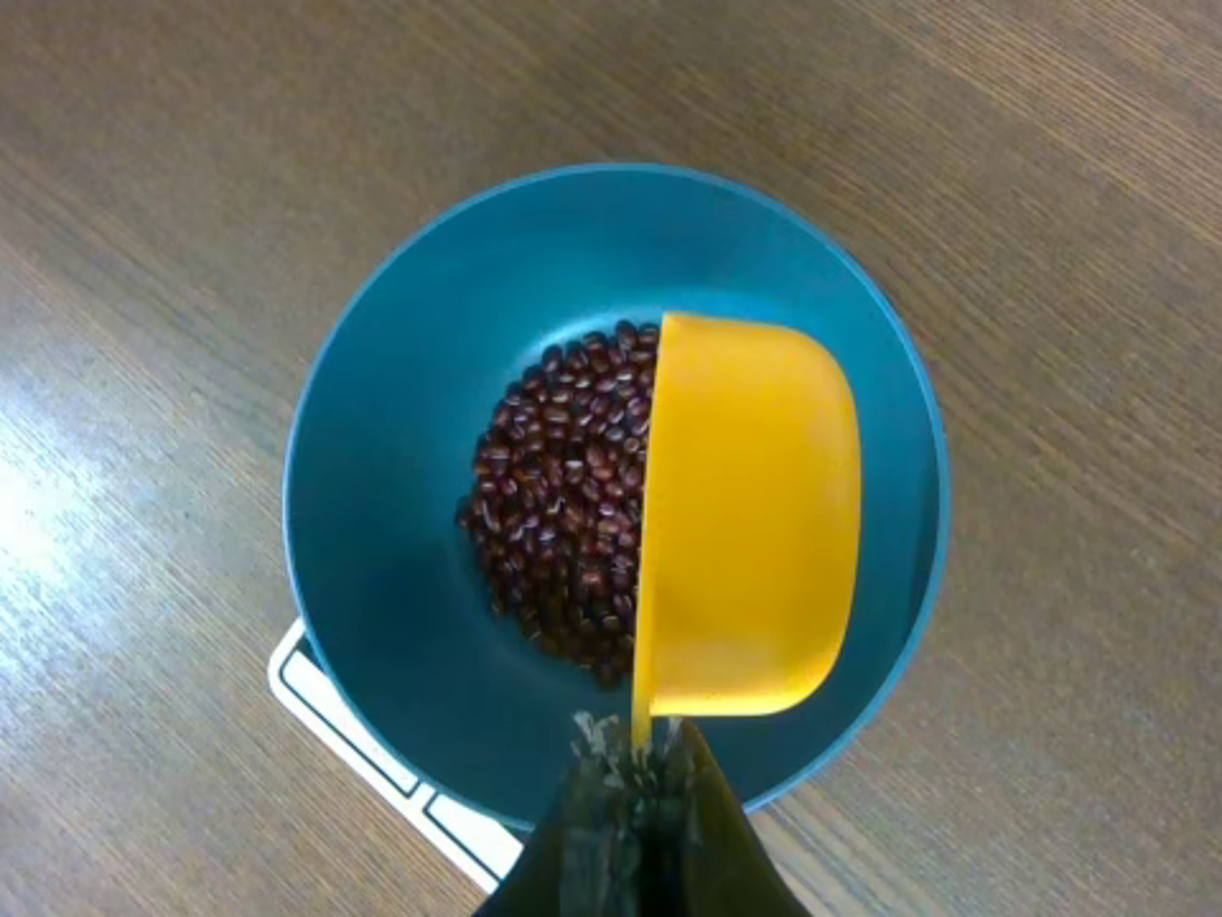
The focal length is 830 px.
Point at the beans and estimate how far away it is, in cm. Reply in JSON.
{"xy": [563, 497], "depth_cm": 26.5}
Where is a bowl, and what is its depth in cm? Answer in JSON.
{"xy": [385, 485], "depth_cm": 24.6}
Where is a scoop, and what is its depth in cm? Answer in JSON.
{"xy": [739, 520], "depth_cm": 9.5}
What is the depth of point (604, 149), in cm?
32.3
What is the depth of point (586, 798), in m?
0.072
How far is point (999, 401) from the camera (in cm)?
29.4
